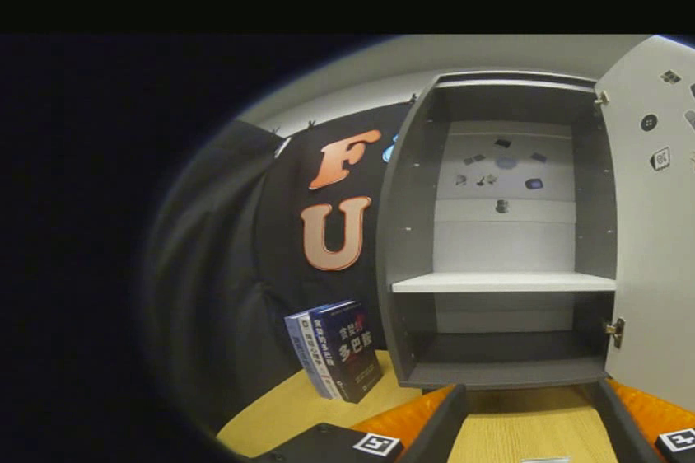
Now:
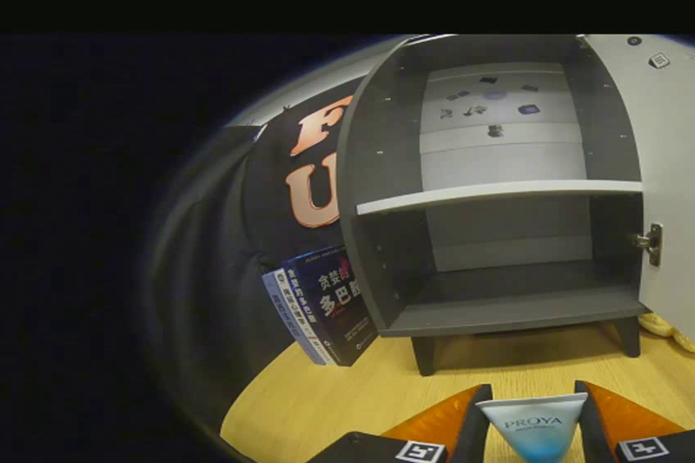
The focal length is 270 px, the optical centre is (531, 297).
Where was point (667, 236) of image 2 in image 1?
[627, 329]
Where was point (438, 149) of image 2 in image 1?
[450, 219]
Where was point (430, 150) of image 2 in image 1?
[443, 219]
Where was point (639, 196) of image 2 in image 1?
[612, 294]
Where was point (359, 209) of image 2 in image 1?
[394, 288]
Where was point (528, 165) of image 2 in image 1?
[524, 245]
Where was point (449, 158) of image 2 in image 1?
[458, 230]
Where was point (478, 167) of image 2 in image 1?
[483, 243]
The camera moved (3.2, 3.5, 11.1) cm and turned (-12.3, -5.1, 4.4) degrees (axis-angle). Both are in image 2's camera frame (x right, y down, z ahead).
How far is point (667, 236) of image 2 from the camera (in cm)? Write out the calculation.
Match in image 1: (627, 329)
Lens distortion: too large to triangulate
Estimated depth ≈ 28.9 cm
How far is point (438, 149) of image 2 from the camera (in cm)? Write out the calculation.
Match in image 1: (450, 219)
Lens distortion: too large to triangulate
Estimated depth ≈ 48.1 cm
